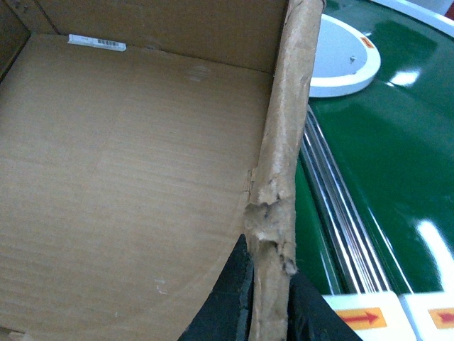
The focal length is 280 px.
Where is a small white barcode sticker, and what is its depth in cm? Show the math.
Position in the image: (97, 43)
Edge pixels: (68, 38), (126, 47)
Span in the image = √((126 − 68)² + (47 − 38)²) = 59 px
Actual span ≈ 7.0 cm
Distance from the camera = focal length × actual span ÷ span in the image = 280 × 7.0 ÷ 59 = 33.2 cm
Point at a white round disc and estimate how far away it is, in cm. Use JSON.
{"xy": [343, 60], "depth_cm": 99.1}
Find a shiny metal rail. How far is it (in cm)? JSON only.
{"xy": [338, 213], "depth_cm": 50.0}
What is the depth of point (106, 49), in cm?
32.5
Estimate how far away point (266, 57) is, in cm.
29.7
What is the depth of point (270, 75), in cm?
31.4
